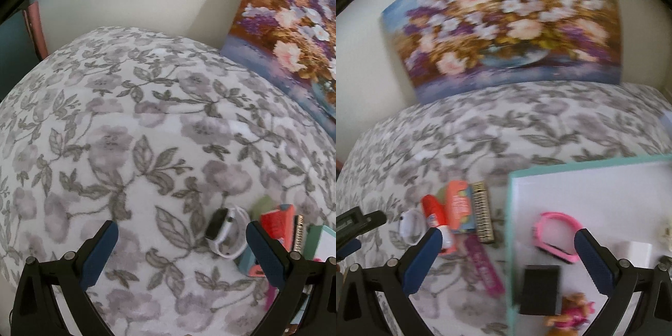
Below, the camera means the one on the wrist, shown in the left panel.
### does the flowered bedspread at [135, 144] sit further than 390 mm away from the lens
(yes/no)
no

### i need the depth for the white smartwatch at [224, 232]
About 13.8 cm.

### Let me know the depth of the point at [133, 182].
Depth: 18.4 cm.

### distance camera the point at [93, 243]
Roughly 7.8 cm from the viewpoint.

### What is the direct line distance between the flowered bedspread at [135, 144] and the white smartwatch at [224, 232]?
Around 14.8 cm.

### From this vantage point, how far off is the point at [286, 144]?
The point at [286, 144] sits about 21.9 cm away.

